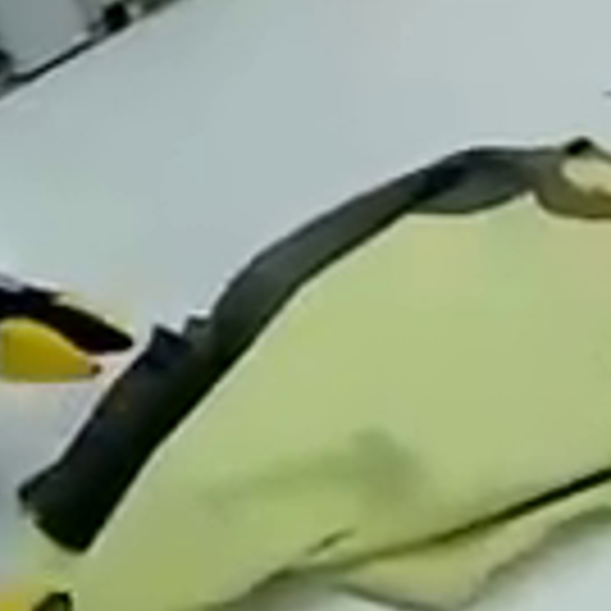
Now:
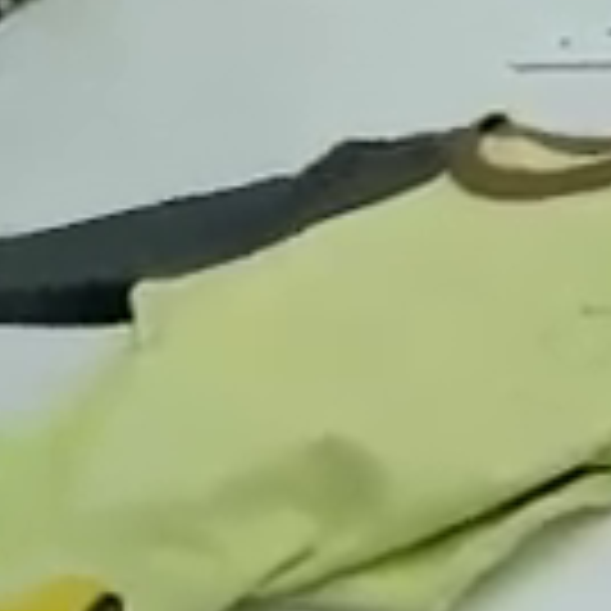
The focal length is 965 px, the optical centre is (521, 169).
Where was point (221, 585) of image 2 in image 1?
[260, 558]
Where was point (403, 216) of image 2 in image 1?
[483, 230]
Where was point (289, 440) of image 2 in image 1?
[342, 430]
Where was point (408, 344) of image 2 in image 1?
[469, 350]
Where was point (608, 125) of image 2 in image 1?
out of view
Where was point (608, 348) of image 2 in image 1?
out of view
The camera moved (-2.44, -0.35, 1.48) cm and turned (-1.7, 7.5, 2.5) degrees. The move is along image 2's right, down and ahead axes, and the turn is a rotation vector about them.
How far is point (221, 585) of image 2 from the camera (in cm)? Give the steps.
Same point in image 1: (260, 558)
Lens distortion: too large to triangulate
Depth ≈ 25.7 cm
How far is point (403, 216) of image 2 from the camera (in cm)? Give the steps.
Same point in image 1: (483, 230)
Lens distortion: small
Corrected for the turn = (483, 230) rotated by (1.7, -7.5, -2.5) degrees = (357, 206)
Parallax in x = 357 − 403 = -46 px
Pixels from centre = 357 − 521 = -164 px
Depth = (focal length × move right − pixels from centre × move ahead) / parallax = (965 × (-2.44) − (-164) × 1.48) / (-46) = (-2354.6 − (-242.72)) / (-46) = -2111.88 / (-46) = 45.9 cm
